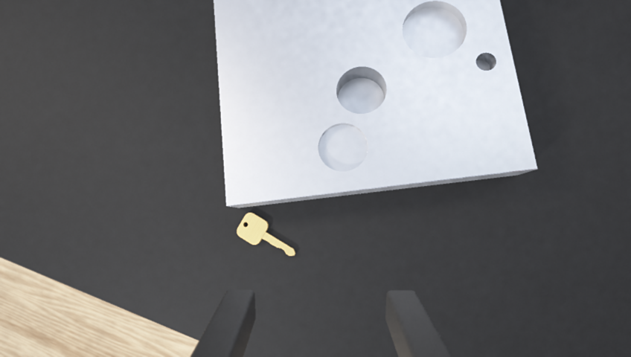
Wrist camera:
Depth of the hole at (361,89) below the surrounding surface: 0.018 m
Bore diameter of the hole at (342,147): 0.036 m
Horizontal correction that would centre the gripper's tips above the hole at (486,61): 0.184 m
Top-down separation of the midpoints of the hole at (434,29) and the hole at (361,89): 0.070 m
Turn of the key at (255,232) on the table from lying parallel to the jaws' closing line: 30 deg
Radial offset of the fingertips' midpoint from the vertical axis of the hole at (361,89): 0.133 m
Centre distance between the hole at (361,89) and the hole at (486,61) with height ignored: 0.089 m
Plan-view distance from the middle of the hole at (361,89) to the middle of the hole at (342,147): 0.045 m
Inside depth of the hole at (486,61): 0.010 m
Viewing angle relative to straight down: 11 deg
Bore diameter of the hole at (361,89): 0.037 m
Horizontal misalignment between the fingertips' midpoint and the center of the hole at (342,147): 0.089 m
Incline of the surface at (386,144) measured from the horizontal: 0 deg
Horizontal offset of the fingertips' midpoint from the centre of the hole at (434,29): 0.191 m
